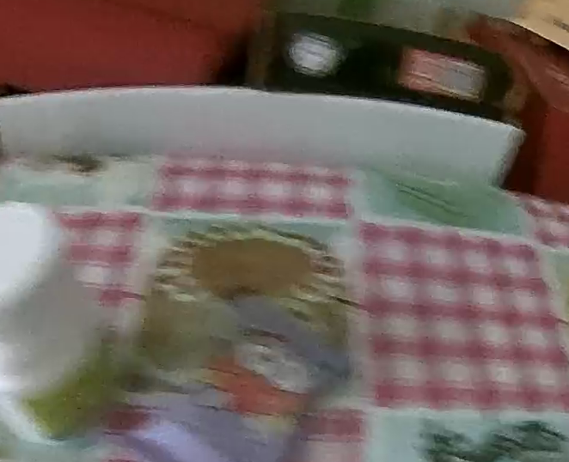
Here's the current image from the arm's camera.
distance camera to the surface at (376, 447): 21 cm.
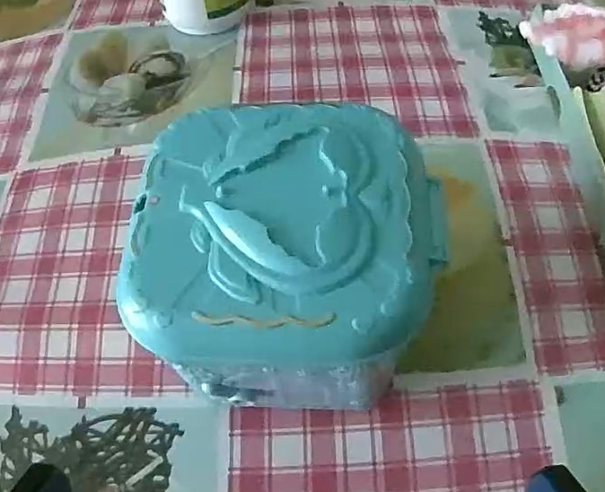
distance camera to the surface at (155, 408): 20 cm.
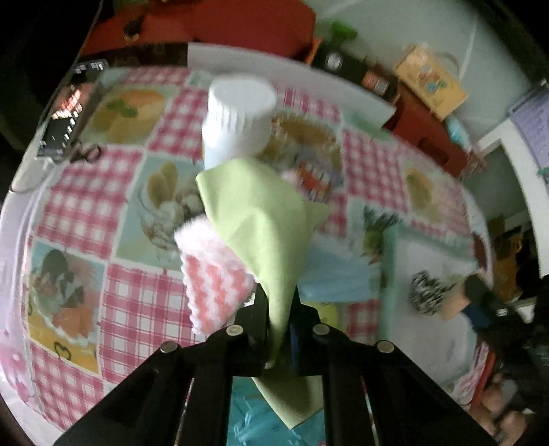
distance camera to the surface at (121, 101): 19 cm.
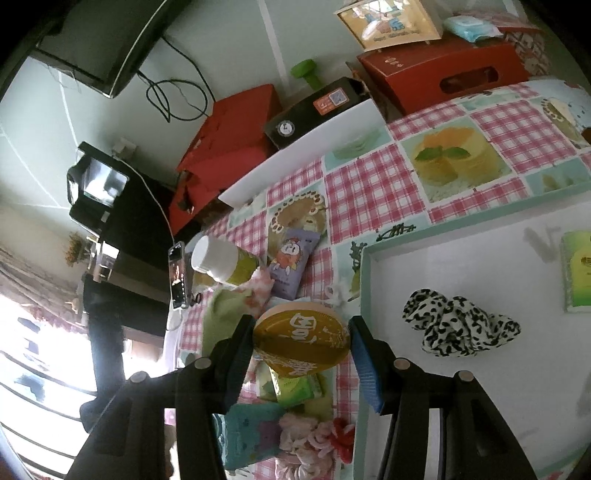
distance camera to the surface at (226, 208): 70 cm.
